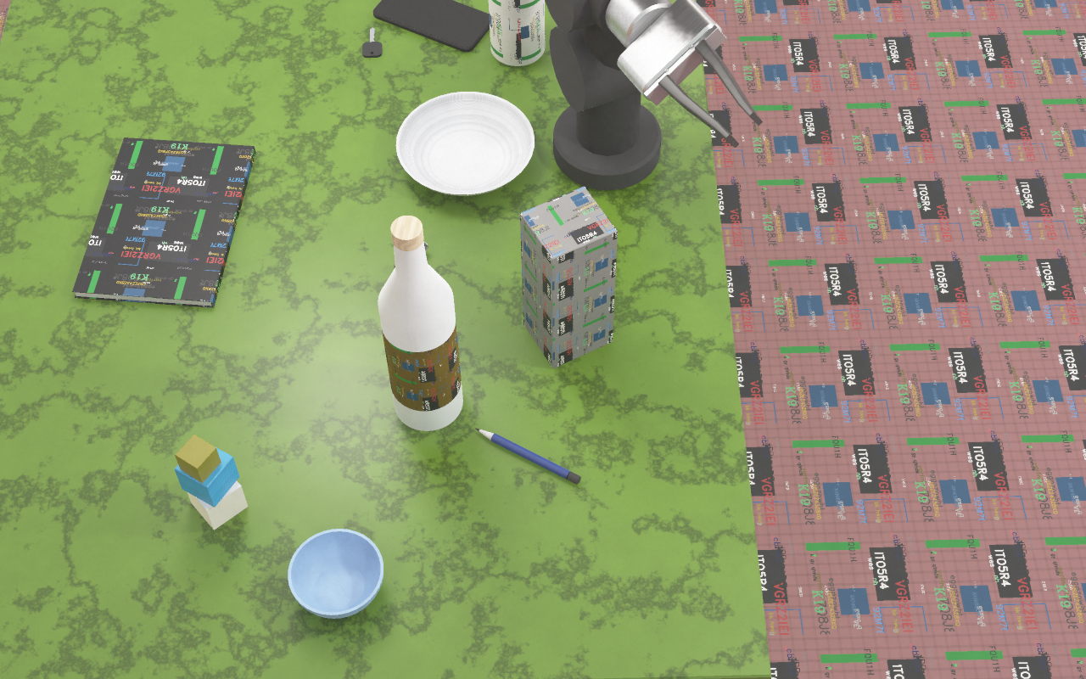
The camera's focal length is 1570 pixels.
distance camera to the bowl at (336, 573):
160 centimetres
distance between the phone at (437, 20) and the bowl at (336, 573):
80 centimetres
the box at (568, 276) vs the phone at (437, 20) nearer camera:
the box
pixel (523, 616) camera depth:
157 centimetres
